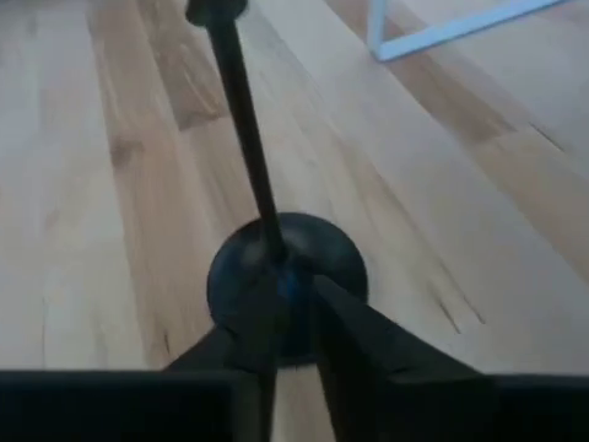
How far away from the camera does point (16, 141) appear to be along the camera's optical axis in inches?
9.74

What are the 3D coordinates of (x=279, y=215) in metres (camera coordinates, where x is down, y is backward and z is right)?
(-0.002, -0.182, -0.007)

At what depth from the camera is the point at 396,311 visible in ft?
0.538

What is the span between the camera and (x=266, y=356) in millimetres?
64

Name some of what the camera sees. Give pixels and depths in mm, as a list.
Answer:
- black slim-stemmed candle stick holder (282, 264): 158 mm

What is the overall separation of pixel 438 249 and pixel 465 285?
18mm

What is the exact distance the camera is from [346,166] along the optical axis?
20.8 centimetres

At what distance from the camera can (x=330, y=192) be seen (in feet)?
0.655

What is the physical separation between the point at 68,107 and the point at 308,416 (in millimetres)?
248

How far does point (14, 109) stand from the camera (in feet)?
0.875

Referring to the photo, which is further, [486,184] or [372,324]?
[486,184]

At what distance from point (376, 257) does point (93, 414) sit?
15.4cm

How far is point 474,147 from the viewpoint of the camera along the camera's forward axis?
0.676 feet

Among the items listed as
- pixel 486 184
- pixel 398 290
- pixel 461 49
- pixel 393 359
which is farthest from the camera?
pixel 461 49

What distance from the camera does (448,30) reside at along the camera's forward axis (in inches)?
10.20

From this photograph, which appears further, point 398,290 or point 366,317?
point 398,290

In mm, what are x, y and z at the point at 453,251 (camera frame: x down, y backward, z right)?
(13, -176, 67)
